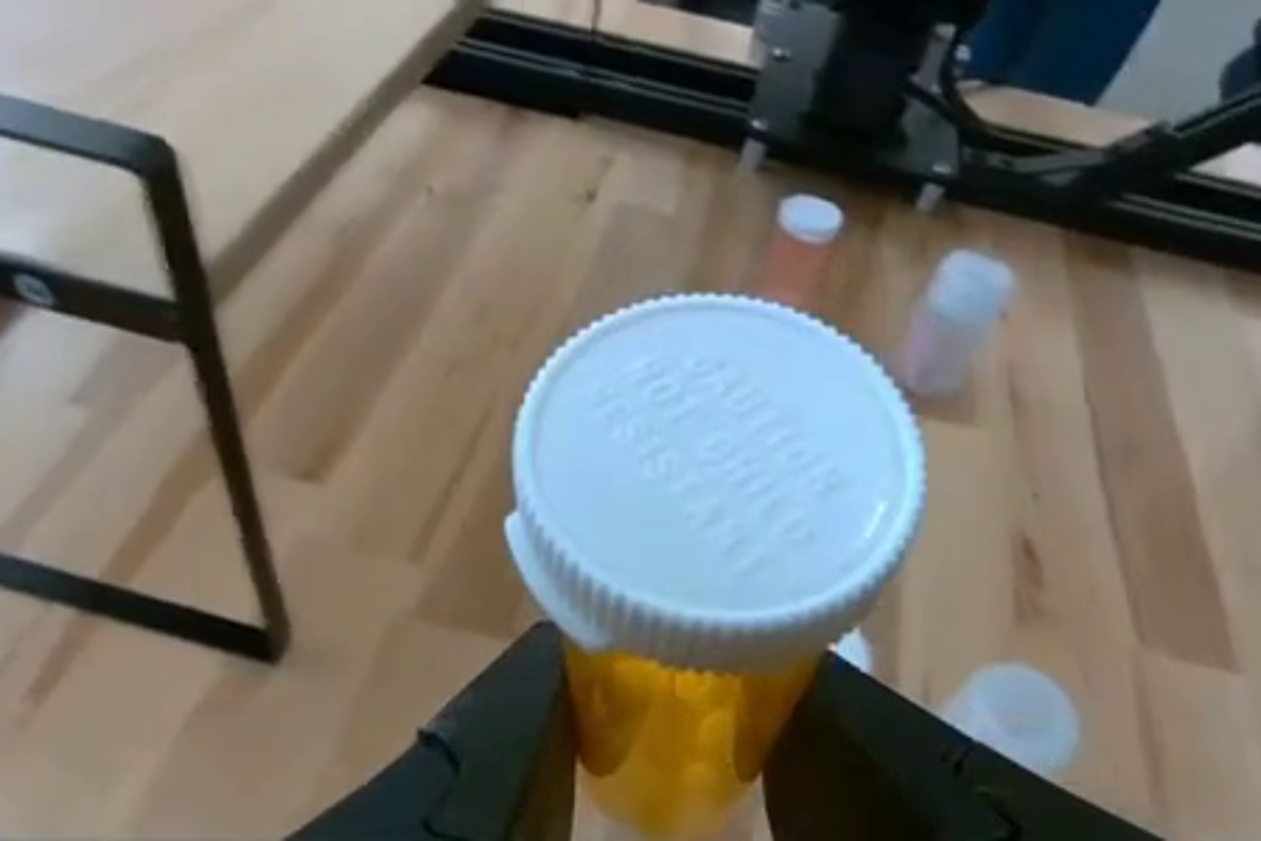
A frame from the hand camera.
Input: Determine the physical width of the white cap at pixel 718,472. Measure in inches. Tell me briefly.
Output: About 1.1 in, judging by the image.
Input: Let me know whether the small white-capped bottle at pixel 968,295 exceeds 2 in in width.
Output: No
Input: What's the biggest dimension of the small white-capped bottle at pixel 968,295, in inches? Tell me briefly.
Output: Approximately 2.5 in.
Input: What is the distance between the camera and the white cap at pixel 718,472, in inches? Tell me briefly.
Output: Its depth is about 2.5 in.
